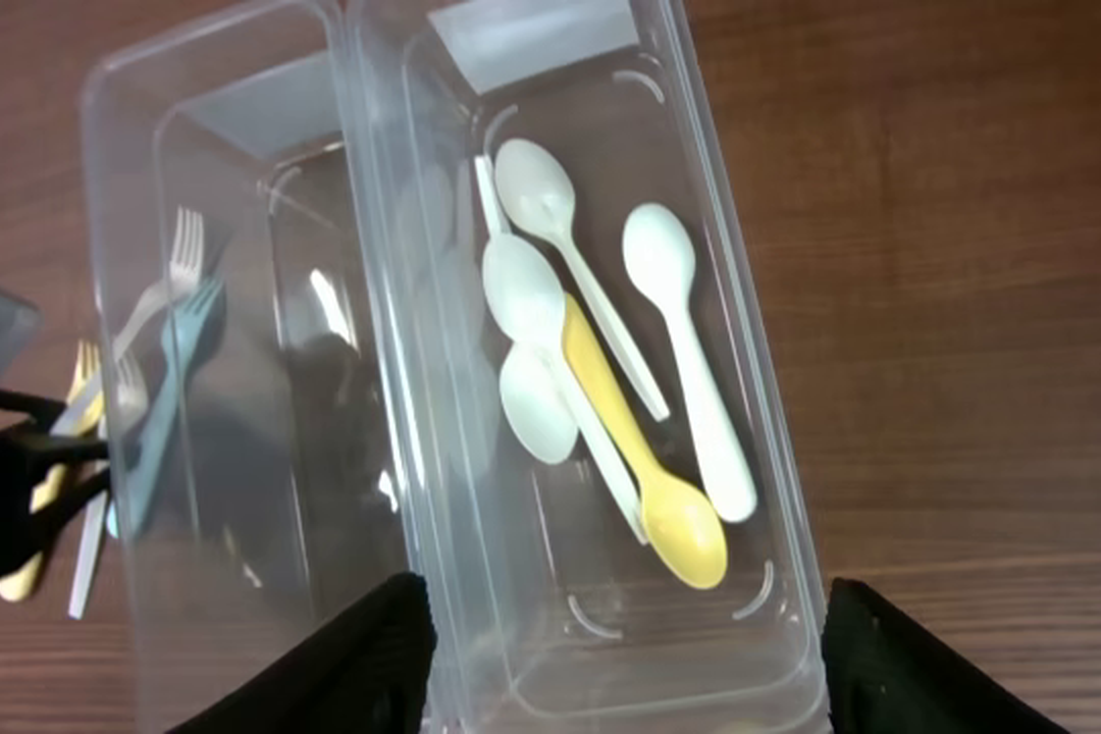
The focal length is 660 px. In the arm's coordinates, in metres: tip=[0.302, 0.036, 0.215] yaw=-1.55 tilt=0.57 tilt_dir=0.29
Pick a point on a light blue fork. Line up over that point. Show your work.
Light blue fork: pixel (190, 317)
Where the gripper would land: (707, 494)
Offset right in the picture ≈ -0.300 m
Offset up in the picture ≈ 0.095 m
Picture right, in the arm's axes = (cos(yaw), sin(yaw)) = (cos(-1.55), sin(-1.55)) = (0.021, -1.000)
Picture up, in the arm's axes = (-sin(yaw), cos(yaw)) = (1.000, 0.021)
Move = offset right × picture right + offset up × picture up = -0.300 × (0.021, -1.000) + 0.095 × (1.000, 0.021) = (0.089, 0.302) m
Goal = tip + move = (0.302, 0.036) + (0.089, 0.302) = (0.391, 0.338) m
Length of the move = √(0.089² + 0.302²) = 0.315 m
Already lined up (within 0.02 m)? 0.315 ≥ 0.02, so no
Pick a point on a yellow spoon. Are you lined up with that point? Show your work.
Yellow spoon: pixel (679, 518)
Where the gripper would land: (707, 494)
Offset right in the picture ≈ -0.012 m
Offset up in the picture ≈ -0.011 m
Picture right, in the arm's axes = (cos(yaw), sin(yaw)) = (cos(-1.55), sin(-1.55)) = (0.021, -1.000)
Picture up, in the arm's axes = (-sin(yaw), cos(yaw)) = (1.000, 0.021)
Move = offset right × picture right + offset up × picture up = -0.012 × (0.021, -1.000) + (-0.011) × (1.000, 0.021) = (-0.011, 0.012) m
Goal = tip + move = (0.302, 0.036) + (-0.011, 0.012) = (0.291, 0.048) m
Length of the move = √((-0.011)² + 0.012²) = 0.016 m
Lined up (within 0.02 m)? 0.016 < 0.02, so yes
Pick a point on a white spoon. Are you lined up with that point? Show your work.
White spoon: pixel (657, 247)
Where the gripper would land: (707, 494)
Offset right in the picture ≈ -0.022 m
Offset up in the picture ≈ 0.114 m
Picture right, in the arm's axes = (cos(yaw), sin(yaw)) = (cos(-1.55), sin(-1.55)) = (0.021, -1.000)
Picture up, in the arm's axes = (-sin(yaw), cos(yaw)) = (1.000, 0.021)
Move = offset right × picture right + offset up × picture up = -0.022 × (0.021, -1.000) + 0.114 × (1.000, 0.021) = (0.114, 0.024) m
Goal = tip + move = (0.302, 0.036) + (0.114, 0.024) = (0.416, 0.060) m
Length of the move = √(0.114² + 0.024²) = 0.116 m
Lined up (within 0.02 m)? 0.116 ≥ 0.02, so no
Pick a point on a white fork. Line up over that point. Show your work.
White fork: pixel (190, 225)
Where the gripper would land: (707, 494)
Offset right in the picture ≈ -0.306 m
Offset up in the picture ≈ 0.151 m
Picture right, in the arm's axes = (cos(yaw), sin(yaw)) = (cos(-1.55), sin(-1.55)) = (0.021, -1.000)
Picture up, in the arm's axes = (-sin(yaw), cos(yaw)) = (1.000, 0.021)
Move = offset right × picture right + offset up × picture up = -0.306 × (0.021, -1.000) + 0.151 × (1.000, 0.021) = (0.145, 0.309) m
Goal = tip + move = (0.302, 0.036) + (0.145, 0.309) = (0.447, 0.345) m
Length of the move = √(0.145² + 0.309²) = 0.341 m
Already lined up (within 0.02 m)? 0.341 ≥ 0.02, so no
